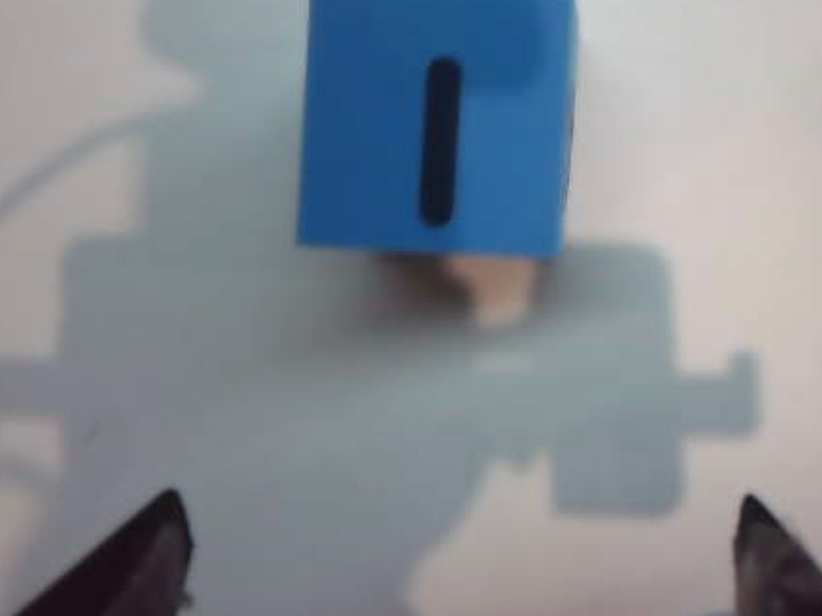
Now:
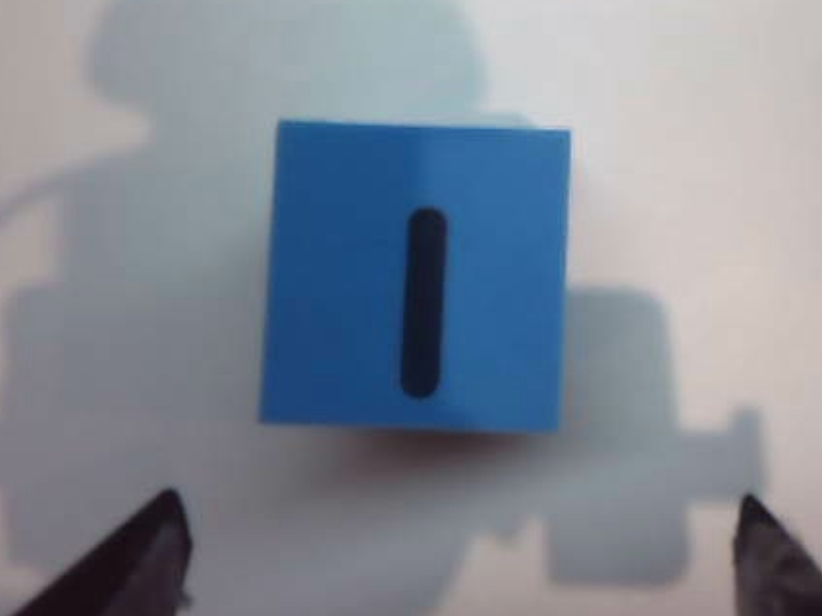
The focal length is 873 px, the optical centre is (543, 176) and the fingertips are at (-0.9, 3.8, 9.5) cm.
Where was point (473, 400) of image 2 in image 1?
[484, 227]
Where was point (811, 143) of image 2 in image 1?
[808, 26]
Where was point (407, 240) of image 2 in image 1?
[426, 87]
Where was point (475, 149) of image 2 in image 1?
[488, 4]
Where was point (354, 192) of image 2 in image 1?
[379, 43]
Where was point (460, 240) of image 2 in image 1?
[473, 86]
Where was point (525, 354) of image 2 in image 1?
[530, 187]
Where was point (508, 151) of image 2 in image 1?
[518, 7]
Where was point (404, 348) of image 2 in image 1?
[422, 181]
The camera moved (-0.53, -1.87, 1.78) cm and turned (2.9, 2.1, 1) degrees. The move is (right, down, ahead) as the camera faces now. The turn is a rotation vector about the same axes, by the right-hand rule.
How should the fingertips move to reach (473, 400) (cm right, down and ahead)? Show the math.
Match in image 1: (484, 227)
Lens distortion: small
Corrected for the turn = (484, 227) rotated by (-2.9, -2.1, -1) degrees = (453, 273)
Parallax in y = 273 − 400 = -127 px
Pixels from centre = 273 − 176 = 97 px
Depth = (focal length × move down − pixels from centre × move ahead) ÷ parallax = (873 × (-1.87) − 97 × 1.78) ÷ (-127) = (-1632.51 − 172.66) ÷ (-127) = -1805.17 ÷ (-127) = 14.2 cm
Right of the camera = (x − centre x) × depth ÷ focal length = (473 − 543) × 14.2 ÷ 873 = -1.1 cm
Down from the camera = (y − centre y) × depth ÷ focal length = (400 − 176) × 14.2 ÷ 873 = 3.6 cm
Offset = (right, down, depth) − fingertips = (-1.1, 3.6, 14.2) − (-0.9, 3.8, 9.5) = (-0.2, -0.2, 4.7) cm
Between the fingers? no
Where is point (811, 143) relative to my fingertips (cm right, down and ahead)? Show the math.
Match in image 1: (808, 26)
Lens distortion: small
Corrected for the turn = (808, 26) rotated by (-2.9, -2.1, -1) degrees = (769, 68)
Parallax in y = 68 − 143 = -75 px
Pixels from centre = 68 − 176 = -108 px
Depth = (focal length × move down − pixels from centre × move ahead) ÷ parallax = (873 × (-1.87) − (-108) × 1.78) ÷ (-75) = (-1632.51 − (-192.24)) ÷ (-75) = -1440.27 ÷ (-75) = 19.2 cm
Right of the camera = (x − centre x) × depth ÷ focal length = (811 − 543) × 19.2 ÷ 873 = 5.9 cm
Down from the camera = (y − centre y) × depth ÷ focal length = (143 − 176) × 19.2 ÷ 873 = -0.7 cm
Offset = (right, down, depth) − fingertips = (5.9, -0.7, 19.2) − (-0.9, 3.8, 9.5) = (6.8, -4.5, 9.7) cm
Between the fingers? no
